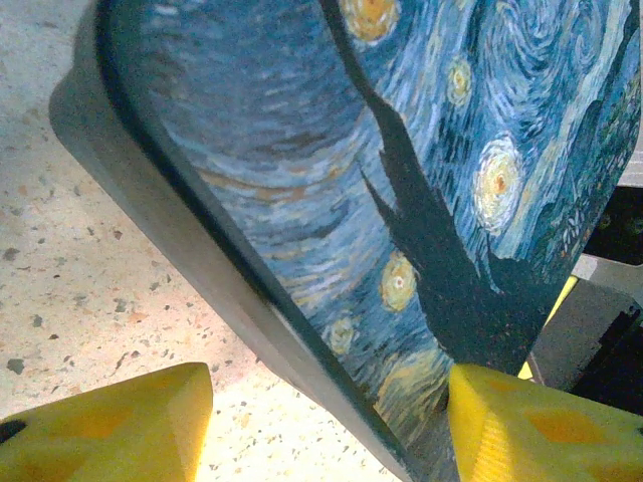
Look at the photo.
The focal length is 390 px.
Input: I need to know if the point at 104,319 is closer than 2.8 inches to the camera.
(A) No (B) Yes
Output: A
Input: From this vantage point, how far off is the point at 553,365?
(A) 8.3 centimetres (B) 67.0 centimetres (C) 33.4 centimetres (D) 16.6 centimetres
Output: D
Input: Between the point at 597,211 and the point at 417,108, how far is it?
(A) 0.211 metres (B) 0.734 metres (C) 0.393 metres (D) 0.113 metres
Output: D
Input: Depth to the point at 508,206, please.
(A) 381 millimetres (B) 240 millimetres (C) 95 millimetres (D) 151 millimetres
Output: C
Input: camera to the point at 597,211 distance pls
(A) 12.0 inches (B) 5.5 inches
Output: B
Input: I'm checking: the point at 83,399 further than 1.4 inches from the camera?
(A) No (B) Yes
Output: B
